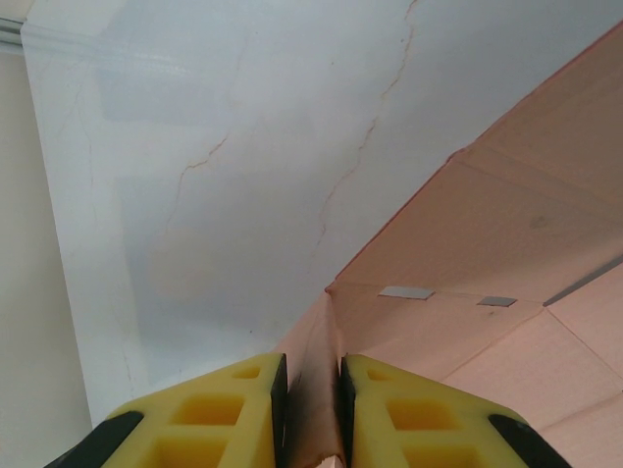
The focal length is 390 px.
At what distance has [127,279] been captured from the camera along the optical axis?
1.423 feet

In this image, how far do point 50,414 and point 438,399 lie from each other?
747 millimetres

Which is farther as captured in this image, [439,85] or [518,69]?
[439,85]

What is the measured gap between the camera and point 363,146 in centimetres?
20.0

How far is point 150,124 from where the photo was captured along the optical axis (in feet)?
1.146

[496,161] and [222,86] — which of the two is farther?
[222,86]

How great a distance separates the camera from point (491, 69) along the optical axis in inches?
6.09

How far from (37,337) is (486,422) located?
73.0cm

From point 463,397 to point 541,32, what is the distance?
13.9cm

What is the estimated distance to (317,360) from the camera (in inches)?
3.40

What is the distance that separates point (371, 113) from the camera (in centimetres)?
19.5

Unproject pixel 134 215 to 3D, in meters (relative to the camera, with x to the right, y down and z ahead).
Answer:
(-0.183, -0.019, 0.397)

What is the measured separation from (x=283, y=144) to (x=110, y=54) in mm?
269

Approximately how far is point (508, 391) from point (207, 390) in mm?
144

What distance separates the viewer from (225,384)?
7.4 centimetres

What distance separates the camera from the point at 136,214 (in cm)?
39.3

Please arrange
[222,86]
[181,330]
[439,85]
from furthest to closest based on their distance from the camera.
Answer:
1. [181,330]
2. [222,86]
3. [439,85]

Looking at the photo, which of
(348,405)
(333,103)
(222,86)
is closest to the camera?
(348,405)

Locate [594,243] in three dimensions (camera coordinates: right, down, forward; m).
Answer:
(0.099, 0.003, 0.135)

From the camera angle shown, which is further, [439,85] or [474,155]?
[439,85]

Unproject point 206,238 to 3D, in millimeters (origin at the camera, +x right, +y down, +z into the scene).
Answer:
(-85, 4, 312)

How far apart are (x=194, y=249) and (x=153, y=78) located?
0.155 metres

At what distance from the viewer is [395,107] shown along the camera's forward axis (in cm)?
18.5
